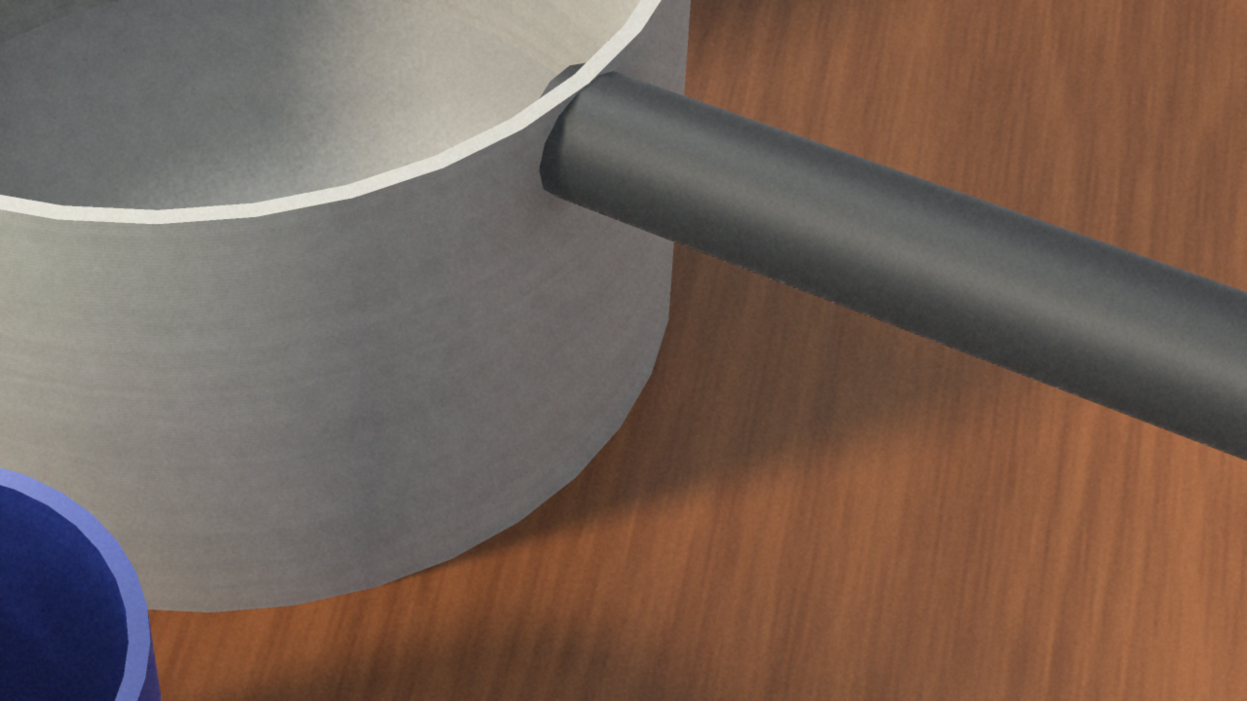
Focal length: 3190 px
Input: Judge whether the spot at (38, 653) lies more than 100 centimeters away from the camera. Return a boolean.
Output: false
Input: What distance is there between the spot at (600, 133) and the spot at (1092, 116)? Reply in plain English.
Output: Close to 17.4 centimeters.
Input: Give me the difference in range between the spot at (1155, 478) and the spot at (600, 133), the first being farther. Reply in plain English.
Output: Around 7.8 centimeters deeper.
Input: What's the depth of the spot at (606, 518) in this frame? Reply in plain English.
Output: It's about 56.1 centimeters away.
